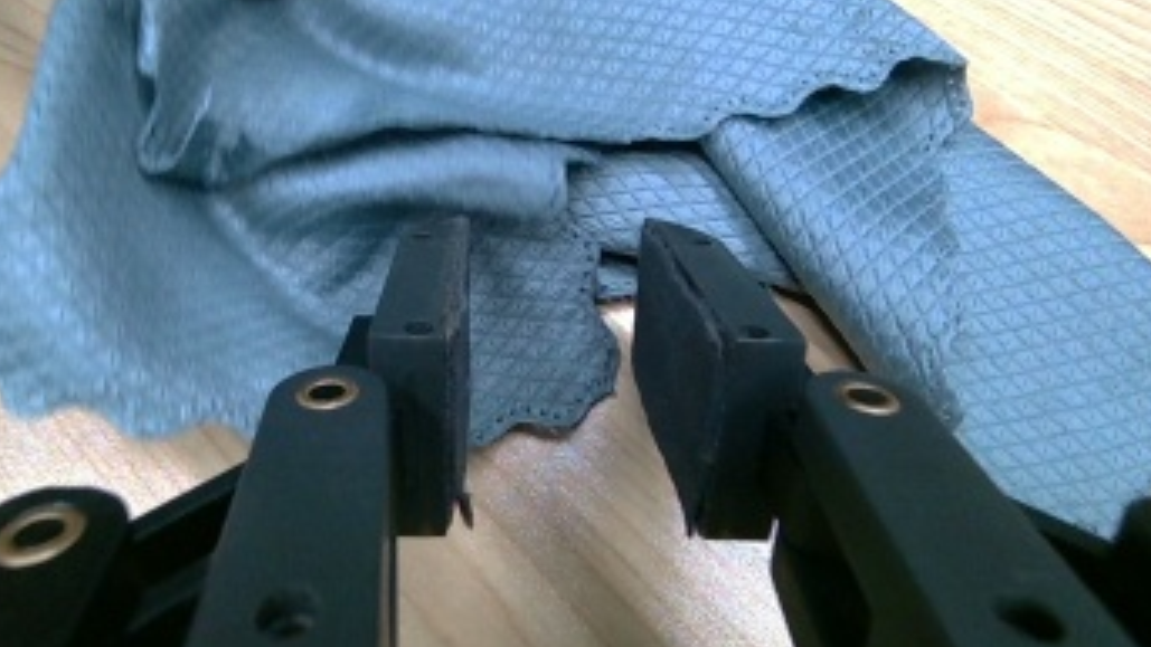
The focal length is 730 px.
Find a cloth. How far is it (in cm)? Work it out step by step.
Pixel: (568, 55)
Edges: (30, 108), (1089, 213)
Span in the image = sqrt((1089 - 30)^2 + (213 - 108)^2) = 1064 px
Actual span ≈ 14.7 cm
Distance = focal length * actual span / span in the image = 730 * 14.7 / 1064 = 10.1 cm
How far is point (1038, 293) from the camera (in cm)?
10.2
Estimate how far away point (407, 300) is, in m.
0.069
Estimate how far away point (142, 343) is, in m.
0.092
